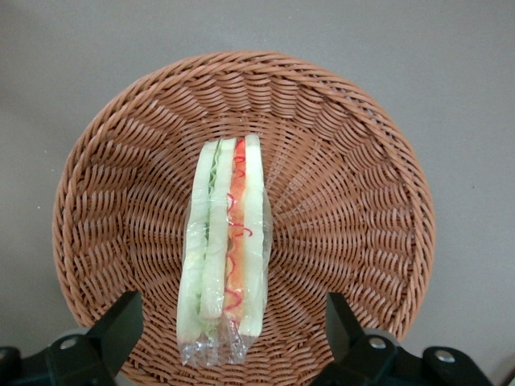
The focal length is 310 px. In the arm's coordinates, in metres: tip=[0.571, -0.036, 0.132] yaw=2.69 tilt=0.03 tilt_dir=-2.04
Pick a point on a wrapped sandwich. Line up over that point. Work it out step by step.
Wrapped sandwich: pixel (225, 257)
Spot straight below the gripper: (238, 287)
Error right in the picture ≈ -0.007 m
Error up in the picture ≈ 0.013 m
Picture right, in the arm's axes = (cos(yaw), sin(yaw)) = (cos(2.69), sin(2.69)) = (-0.900, 0.436)
Picture up, in the arm's axes = (-sin(yaw), cos(yaw)) = (-0.436, -0.900)
Move = error right × picture right + error up × picture up = -0.007 × (-0.900, 0.436) + 0.013 × (-0.436, -0.900) = (0.001, -0.015) m
New position = tip + move = (0.571, -0.036) + (0.001, -0.015) = (0.572, -0.051) m
Distance to move = √(0.001² + (-0.015)²) = 0.015 m
Lined up before the move (within 0.02 m)? 0.015 < 0.02, so yes
